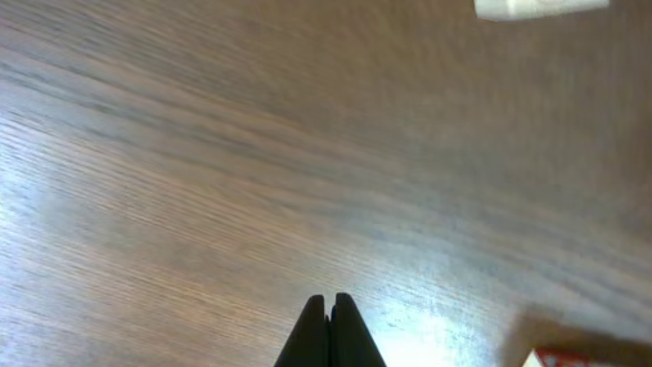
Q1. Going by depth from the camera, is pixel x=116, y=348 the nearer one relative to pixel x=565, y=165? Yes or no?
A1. No.

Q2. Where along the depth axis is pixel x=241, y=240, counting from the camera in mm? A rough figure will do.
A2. 183 millimeters.

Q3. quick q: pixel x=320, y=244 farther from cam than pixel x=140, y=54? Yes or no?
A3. Yes.

